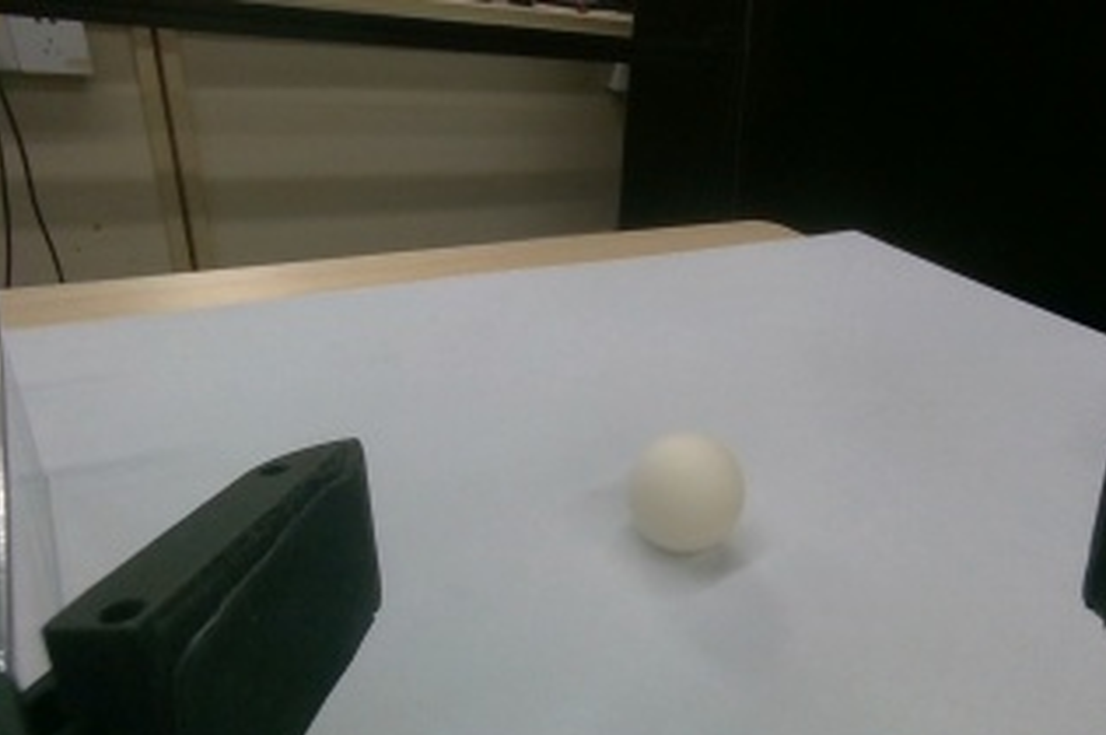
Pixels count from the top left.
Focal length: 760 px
the depth at the white table sheet at (x=859, y=680), in inches? Number only.
Answer: 8.9
What's the minimum gripper opening that fits around the white ball at (x=687, y=488), in inches? Number only.
Answer: 1.4
